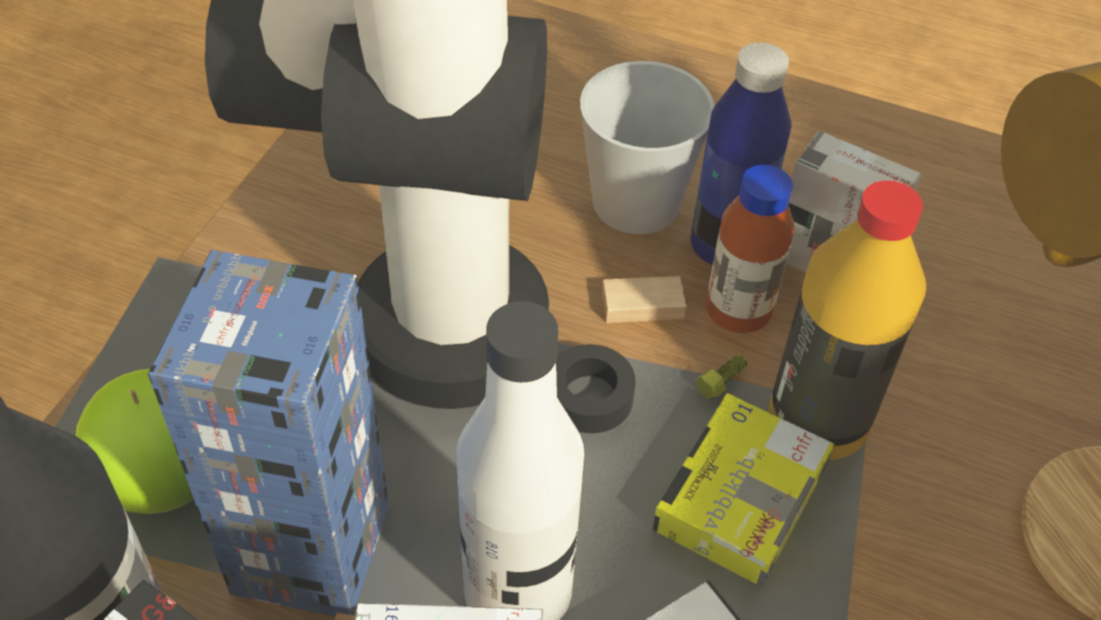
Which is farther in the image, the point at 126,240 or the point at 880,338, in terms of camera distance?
the point at 126,240

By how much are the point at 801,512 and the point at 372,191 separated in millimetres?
374

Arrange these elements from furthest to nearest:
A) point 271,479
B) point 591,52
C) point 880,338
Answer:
point 591,52
point 880,338
point 271,479

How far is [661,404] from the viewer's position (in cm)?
77.7

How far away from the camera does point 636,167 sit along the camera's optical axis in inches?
31.70

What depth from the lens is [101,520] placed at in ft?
1.664

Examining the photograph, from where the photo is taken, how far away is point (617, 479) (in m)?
0.742

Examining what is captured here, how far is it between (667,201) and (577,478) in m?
0.308

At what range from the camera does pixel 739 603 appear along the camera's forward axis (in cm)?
69.4

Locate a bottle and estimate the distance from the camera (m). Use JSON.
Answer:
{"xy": [752, 251], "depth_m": 0.755}

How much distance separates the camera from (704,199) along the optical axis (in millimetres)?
819

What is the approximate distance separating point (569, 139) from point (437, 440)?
0.279 metres

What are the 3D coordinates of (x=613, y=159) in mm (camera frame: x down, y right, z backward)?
(-97, 41, -807)

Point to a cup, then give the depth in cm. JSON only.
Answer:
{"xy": [644, 120], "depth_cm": 87.4}

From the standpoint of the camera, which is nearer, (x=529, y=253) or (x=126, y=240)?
(x=529, y=253)

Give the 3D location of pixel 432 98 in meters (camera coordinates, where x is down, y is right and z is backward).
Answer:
(-0.101, -0.057, -0.600)

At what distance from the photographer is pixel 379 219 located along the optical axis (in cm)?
87.1

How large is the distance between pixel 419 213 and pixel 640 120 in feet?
0.832

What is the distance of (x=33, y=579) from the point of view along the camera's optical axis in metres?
0.489
